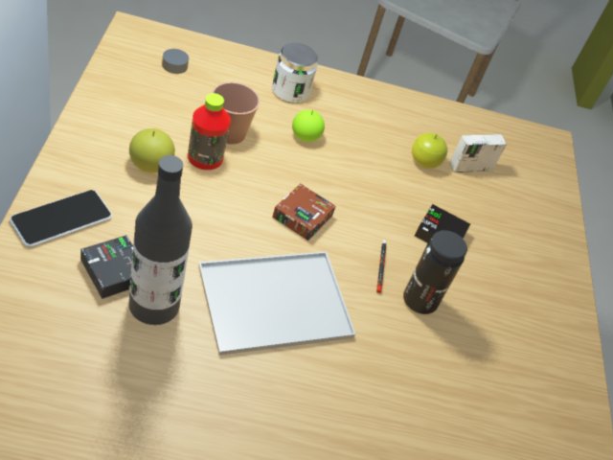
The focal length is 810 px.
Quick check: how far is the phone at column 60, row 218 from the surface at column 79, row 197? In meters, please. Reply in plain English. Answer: Best guess: 0.05 m.
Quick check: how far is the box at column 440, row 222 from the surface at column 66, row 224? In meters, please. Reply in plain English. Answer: Best guess: 0.63 m.
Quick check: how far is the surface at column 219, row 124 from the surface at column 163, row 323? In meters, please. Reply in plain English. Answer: Best guess: 0.36 m.
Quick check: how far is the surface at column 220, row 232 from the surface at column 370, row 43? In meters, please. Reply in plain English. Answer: Best guess: 1.71 m.
